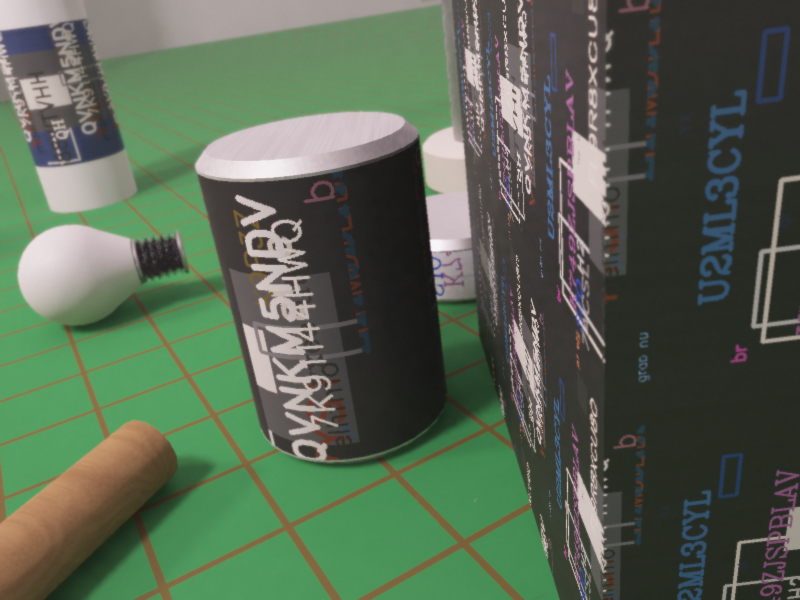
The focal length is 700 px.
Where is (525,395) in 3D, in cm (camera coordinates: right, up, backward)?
(3.6, -2.7, -19.8)

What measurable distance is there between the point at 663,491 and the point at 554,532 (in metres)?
0.063

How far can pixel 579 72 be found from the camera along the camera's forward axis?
0.339ft

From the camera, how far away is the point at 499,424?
0.842 feet

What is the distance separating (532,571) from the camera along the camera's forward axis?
194mm

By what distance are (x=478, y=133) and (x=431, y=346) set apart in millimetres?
75

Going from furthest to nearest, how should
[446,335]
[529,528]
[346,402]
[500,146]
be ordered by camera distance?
[446,335] > [346,402] > [529,528] > [500,146]

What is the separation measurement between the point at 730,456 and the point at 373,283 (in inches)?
4.81

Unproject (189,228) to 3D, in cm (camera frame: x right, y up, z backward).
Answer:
(-15.8, 5.4, -52.2)

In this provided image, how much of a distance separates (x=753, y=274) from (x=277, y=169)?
0.439ft

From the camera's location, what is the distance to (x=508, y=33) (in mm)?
155

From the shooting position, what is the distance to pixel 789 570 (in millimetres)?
131

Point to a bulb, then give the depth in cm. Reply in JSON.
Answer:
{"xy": [92, 271], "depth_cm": 35.8}

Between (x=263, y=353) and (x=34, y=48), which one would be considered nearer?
(x=263, y=353)

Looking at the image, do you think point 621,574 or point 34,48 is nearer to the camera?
point 621,574

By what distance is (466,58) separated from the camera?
23.5 cm

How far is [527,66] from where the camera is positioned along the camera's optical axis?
0.457 ft

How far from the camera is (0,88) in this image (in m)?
1.492
